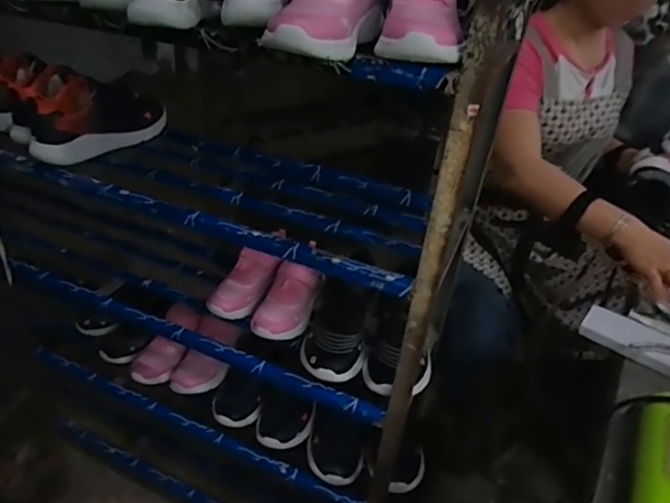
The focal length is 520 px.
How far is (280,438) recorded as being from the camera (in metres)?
0.94

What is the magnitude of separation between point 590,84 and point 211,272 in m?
0.81

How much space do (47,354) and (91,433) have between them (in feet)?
0.81

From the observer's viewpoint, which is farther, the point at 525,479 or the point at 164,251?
the point at 525,479

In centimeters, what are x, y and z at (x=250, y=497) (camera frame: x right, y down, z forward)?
(-19.2, 55.8, 117.1)

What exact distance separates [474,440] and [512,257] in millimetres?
483

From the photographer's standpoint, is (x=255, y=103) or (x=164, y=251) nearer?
(x=164, y=251)

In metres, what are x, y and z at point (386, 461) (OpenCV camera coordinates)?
(0.078, 0.324, 0.813)

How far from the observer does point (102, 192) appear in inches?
30.06

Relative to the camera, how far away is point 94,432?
48.62 inches

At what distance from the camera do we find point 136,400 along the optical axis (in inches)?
40.62

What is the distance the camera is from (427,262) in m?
0.60

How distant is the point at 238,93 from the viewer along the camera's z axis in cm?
156.2

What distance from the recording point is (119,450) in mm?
1175

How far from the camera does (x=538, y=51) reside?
0.96m

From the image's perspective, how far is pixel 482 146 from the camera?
73.8 cm

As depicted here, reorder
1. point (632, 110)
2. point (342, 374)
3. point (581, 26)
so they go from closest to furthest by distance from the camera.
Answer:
point (342, 374) → point (581, 26) → point (632, 110)

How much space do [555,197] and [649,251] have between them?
159 millimetres

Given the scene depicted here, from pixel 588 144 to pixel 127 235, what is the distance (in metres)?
0.95

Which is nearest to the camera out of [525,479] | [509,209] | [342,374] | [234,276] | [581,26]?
[342,374]

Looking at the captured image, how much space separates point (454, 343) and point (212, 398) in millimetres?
492

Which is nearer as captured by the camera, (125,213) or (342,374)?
(342,374)

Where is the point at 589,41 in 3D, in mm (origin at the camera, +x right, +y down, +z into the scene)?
(483, -401, 1035)
